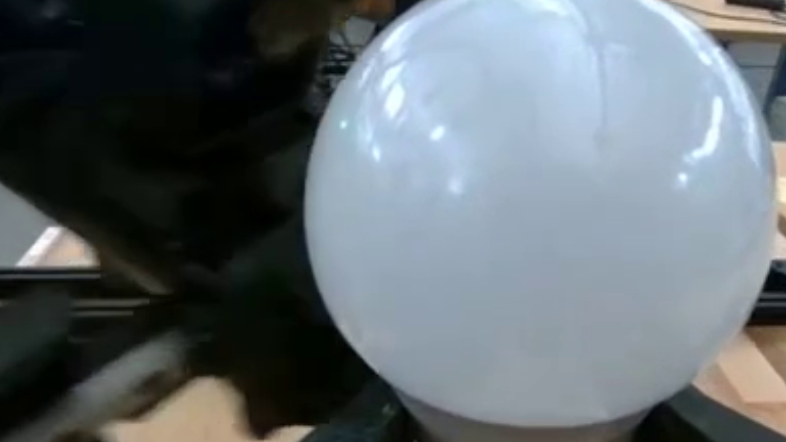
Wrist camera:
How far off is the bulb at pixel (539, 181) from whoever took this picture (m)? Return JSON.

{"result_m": 0.063}

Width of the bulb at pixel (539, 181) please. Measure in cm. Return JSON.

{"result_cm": 4.9}

